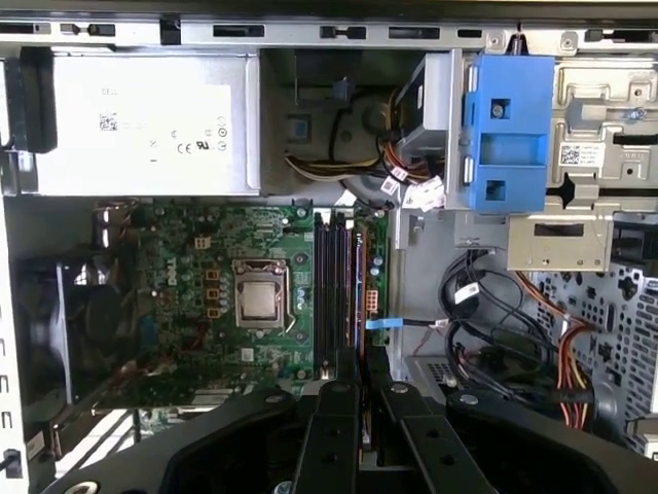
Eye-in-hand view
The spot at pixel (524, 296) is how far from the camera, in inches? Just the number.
15.6

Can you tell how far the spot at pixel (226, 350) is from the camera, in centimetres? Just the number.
39.6

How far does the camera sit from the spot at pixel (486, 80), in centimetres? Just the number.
21.3

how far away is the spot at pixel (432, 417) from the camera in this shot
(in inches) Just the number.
3.9

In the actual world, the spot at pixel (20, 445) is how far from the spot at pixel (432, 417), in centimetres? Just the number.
26.2

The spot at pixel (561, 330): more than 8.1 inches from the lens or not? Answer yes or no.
Yes

